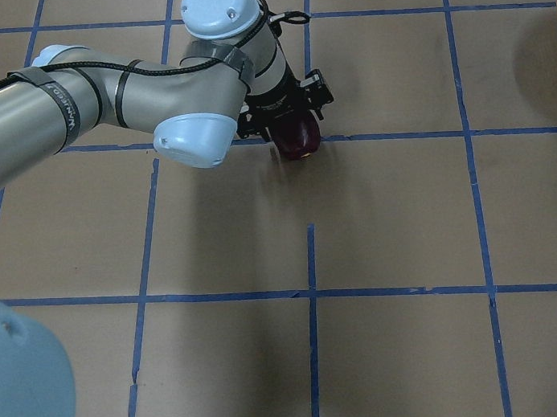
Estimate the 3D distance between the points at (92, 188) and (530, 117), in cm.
69.0
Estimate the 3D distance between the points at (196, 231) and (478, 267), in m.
0.409
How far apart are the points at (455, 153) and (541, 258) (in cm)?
19.3
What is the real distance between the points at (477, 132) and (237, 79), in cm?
45.5
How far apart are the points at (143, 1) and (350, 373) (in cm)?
71.6
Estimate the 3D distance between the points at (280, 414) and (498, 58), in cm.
64.0
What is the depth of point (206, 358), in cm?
75.8
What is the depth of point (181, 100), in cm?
55.6
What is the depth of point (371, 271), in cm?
79.5
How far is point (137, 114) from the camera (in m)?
0.571
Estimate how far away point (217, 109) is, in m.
0.558
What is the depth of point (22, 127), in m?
0.457
